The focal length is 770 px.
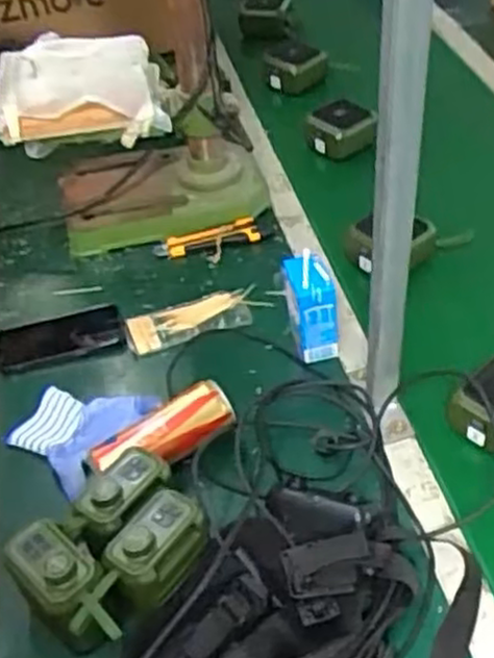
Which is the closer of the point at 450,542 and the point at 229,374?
the point at 450,542

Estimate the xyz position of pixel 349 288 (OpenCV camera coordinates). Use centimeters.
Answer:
(13.5, -5.1, 100.6)

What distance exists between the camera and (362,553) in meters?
0.59

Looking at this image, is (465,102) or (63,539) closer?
(63,539)

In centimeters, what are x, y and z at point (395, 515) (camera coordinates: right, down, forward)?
(14.1, 17.8, 71.7)

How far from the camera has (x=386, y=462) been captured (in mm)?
774

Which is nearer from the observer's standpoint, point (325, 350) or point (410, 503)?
point (410, 503)

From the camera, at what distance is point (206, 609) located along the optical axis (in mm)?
642

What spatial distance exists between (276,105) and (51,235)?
20.47 inches

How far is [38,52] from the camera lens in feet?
3.54

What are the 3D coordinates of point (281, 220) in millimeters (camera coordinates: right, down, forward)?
(51, -153, 1105)

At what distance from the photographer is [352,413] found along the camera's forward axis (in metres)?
0.82

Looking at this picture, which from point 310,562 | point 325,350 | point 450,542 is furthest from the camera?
point 325,350

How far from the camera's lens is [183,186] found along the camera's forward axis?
1119 mm

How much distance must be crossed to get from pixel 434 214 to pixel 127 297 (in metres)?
0.45

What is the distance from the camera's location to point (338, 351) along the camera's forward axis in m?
0.89

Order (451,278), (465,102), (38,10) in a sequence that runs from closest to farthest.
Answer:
(451,278) < (465,102) < (38,10)

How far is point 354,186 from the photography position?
1.22 m

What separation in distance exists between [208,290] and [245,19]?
71.9 centimetres

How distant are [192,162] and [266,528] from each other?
2.014 ft

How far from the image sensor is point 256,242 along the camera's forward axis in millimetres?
1075

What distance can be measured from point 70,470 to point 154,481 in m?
0.15

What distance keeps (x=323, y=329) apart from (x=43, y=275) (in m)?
0.42
